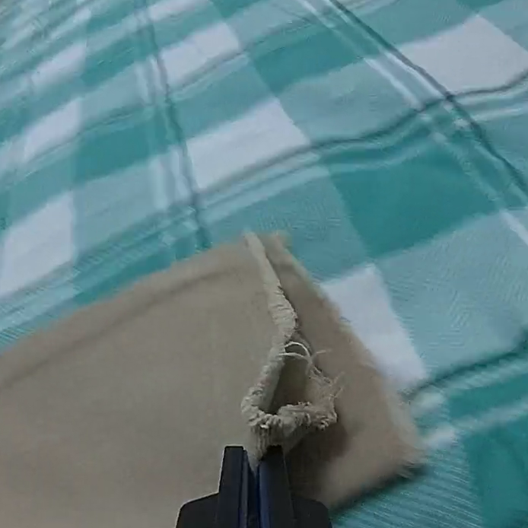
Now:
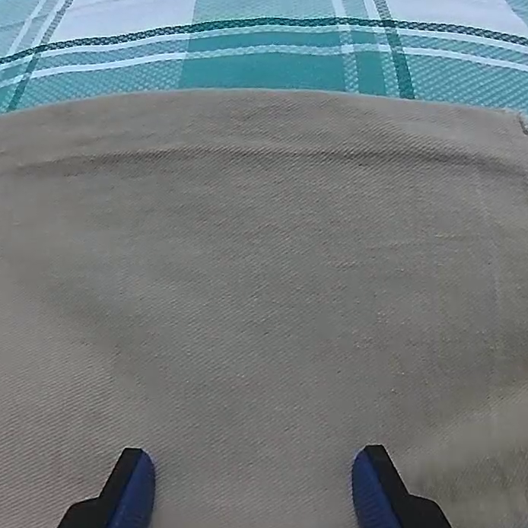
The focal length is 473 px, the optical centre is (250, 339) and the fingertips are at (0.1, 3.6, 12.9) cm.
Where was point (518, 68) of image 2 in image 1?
[293, 183]
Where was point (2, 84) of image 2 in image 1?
out of view
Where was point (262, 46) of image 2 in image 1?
[116, 263]
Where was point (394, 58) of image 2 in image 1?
[198, 232]
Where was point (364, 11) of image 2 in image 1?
[179, 197]
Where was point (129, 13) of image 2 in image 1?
[36, 264]
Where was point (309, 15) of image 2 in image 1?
[142, 223]
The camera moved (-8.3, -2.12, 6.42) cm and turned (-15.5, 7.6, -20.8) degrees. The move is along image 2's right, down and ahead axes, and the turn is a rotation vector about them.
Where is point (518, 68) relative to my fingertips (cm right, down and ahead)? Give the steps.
Same point in image 1: (293, 183)
Lens distortion: too large to triangulate
Depth by eye ≈ 15.7 cm
Right of the camera ≈ 11.8 cm
Down from the camera ≈ -11.9 cm
Offset = (right, down, depth) − fingertips = (11.8, -11.9, 15.7) − (0.1, 3.6, 12.9) = (11.7, -15.5, 2.8) cm
If I closed now, would that point be between the fingertips? no
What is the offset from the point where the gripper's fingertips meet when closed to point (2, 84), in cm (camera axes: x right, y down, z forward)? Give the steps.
Same point in image 1: out of view, so can't triangulate
Depth by eye ≈ 18.4 cm
Right of the camera ≈ -12.2 cm
Down from the camera ≈ -12.6 cm
Offset = (right, down, depth) − fingertips = (-12.2, -12.6, 18.4) − (0.1, 3.6, 12.9) = (-12.3, -16.2, 5.5) cm
If I closed now, would that point be between the fingertips? no
